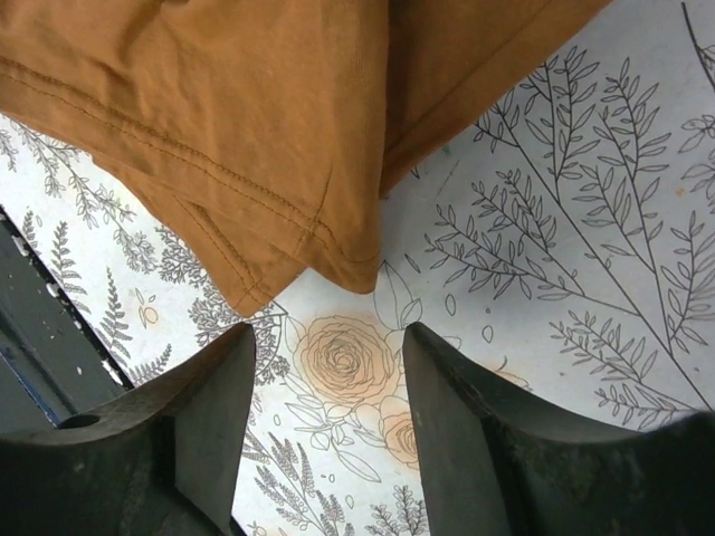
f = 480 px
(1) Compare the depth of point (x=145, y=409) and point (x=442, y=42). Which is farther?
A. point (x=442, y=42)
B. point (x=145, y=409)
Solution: A
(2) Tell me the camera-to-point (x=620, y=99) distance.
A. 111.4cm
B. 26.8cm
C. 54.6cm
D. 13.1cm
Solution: D
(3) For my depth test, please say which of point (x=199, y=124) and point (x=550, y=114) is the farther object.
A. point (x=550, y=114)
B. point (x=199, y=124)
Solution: B
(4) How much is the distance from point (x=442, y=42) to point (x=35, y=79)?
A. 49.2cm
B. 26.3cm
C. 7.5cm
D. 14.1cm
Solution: D
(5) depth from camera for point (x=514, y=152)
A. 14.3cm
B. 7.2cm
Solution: A
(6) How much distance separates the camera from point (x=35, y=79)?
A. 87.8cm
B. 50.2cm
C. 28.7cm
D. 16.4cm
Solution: D
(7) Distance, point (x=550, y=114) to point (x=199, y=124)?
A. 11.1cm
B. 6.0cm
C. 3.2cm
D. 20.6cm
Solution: A
